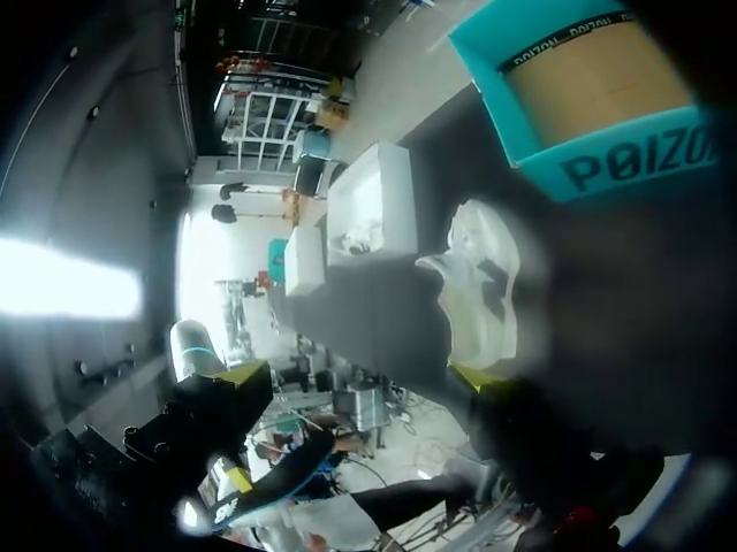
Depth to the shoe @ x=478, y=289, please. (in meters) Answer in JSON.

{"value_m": 0.32}

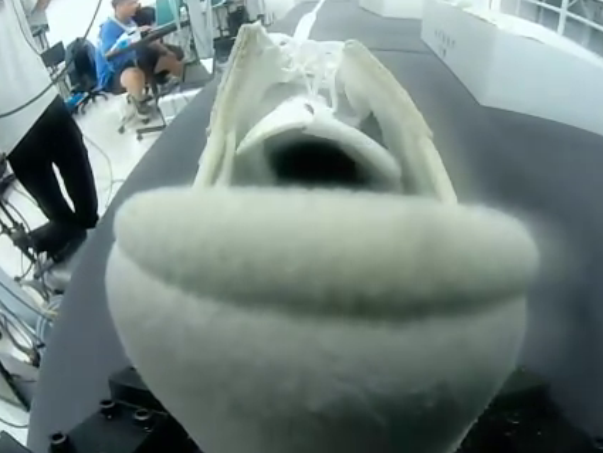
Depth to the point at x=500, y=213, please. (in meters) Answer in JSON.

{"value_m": 0.17}

